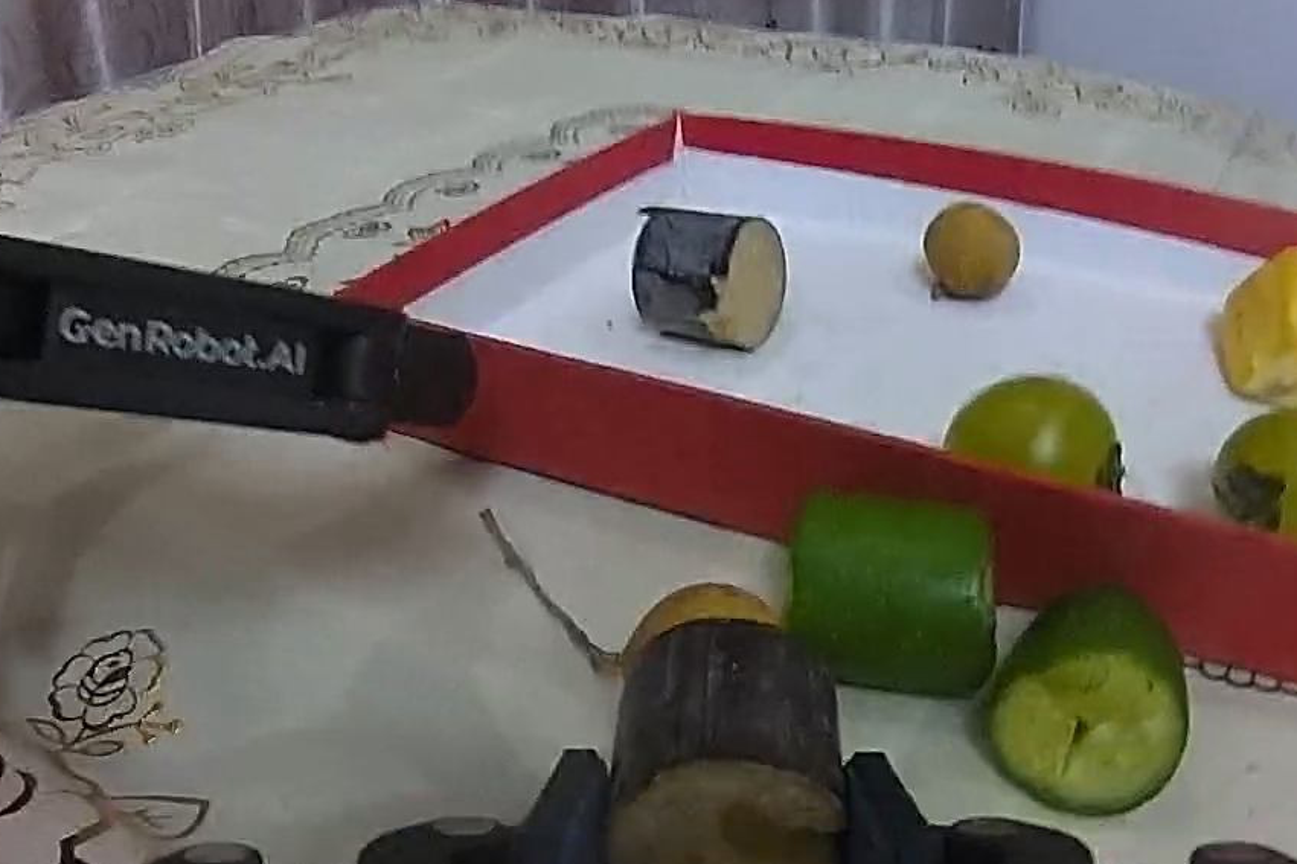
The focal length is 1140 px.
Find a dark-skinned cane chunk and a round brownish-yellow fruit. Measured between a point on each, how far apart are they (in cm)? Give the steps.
Dark-skinned cane chunk: pixel (710, 279), depth ≈ 28.2 cm
Round brownish-yellow fruit: pixel (973, 252), depth ≈ 31.7 cm
Offset across the image ≈ 7.7 cm
Depth offset = 31.7 - 28.2 = 3.5 cm
Straight-line distance = √(offset across the image² + depth offset²) = √(7.7² + 3.5²) = 8.5 cm
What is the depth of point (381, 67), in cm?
62.0
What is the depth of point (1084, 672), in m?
0.165
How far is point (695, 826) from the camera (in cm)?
12.7
